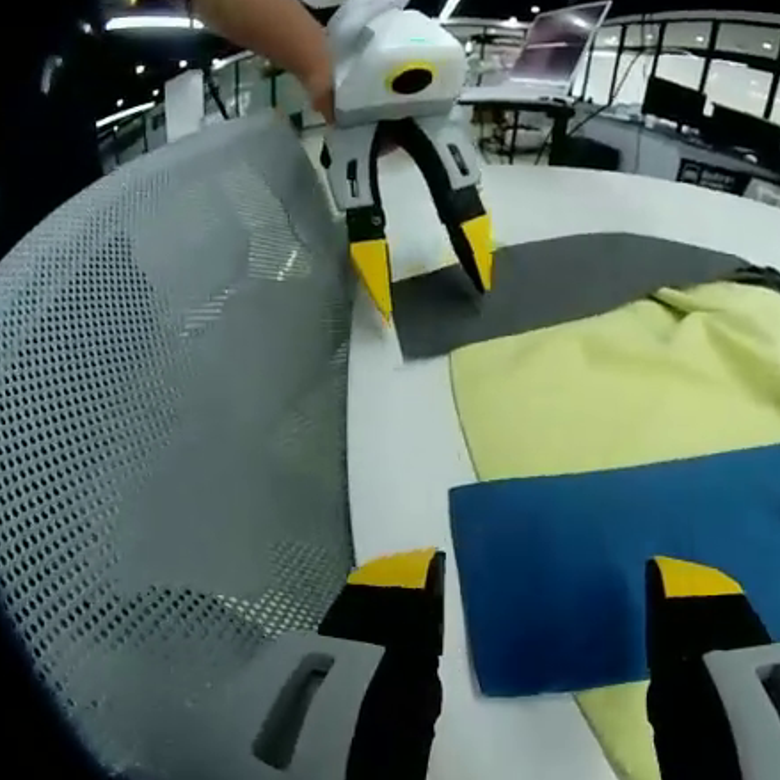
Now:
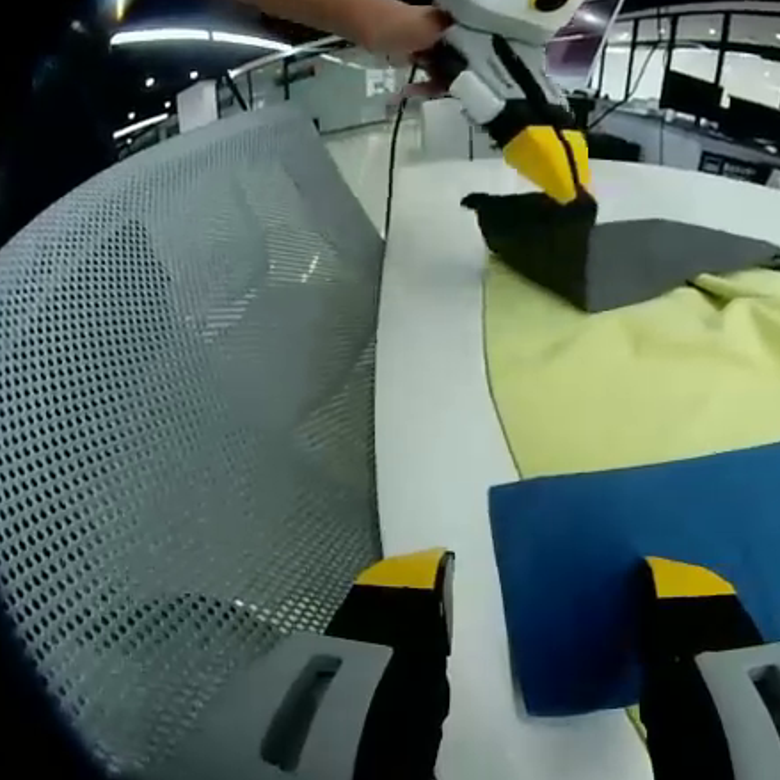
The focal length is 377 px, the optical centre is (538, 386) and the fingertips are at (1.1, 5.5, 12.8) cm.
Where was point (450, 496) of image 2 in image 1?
[414, 495]
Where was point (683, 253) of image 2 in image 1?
[645, 266]
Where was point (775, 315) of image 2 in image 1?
[731, 330]
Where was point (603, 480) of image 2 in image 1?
[556, 484]
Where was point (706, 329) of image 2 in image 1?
[661, 342]
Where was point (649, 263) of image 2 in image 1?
[611, 277]
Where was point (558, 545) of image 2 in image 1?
[513, 543]
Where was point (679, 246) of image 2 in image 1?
[642, 259]
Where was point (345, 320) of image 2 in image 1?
[319, 323]
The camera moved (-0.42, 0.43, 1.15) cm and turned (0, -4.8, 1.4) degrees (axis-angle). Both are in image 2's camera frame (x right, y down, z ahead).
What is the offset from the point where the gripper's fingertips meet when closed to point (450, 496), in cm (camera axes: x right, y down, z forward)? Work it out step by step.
Same point in image 1: (414, 495)
Lens distortion: small
With the camera's turn undone = (414, 495) rotated by (0, 4.8, -1.4) degrees = (451, 495)
Parallax in x = 451 - 450 = 1 px, too small to triangulate
Estimated depth ≈ 13.8 cm
Right of the camera ≈ -3.4 cm
Down from the camera ≈ 4.2 cm
From the fingertips = (right, down, depth) - fingertips = (-3.4, 4.2, 13.8) - (1.1, 5.5, 12.8) = (-4.5, -1.3, 1.0) cm
Is that point where the fingertips would close? maybe
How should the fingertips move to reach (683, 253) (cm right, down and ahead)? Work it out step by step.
Same point in image 1: (645, 266)
Lens distortion: too large to triangulate
Estimated depth ≈ 28.0 cm
Right of the camera ≈ 11.9 cm
Down from the camera ≈ -11.0 cm
From the fingertips = (right, down, depth) - fingertips = (11.9, -11.0, 28.0) - (1.1, 5.5, 12.8) = (10.8, -16.5, 15.2) cm
Is that point where the fingertips would close? no
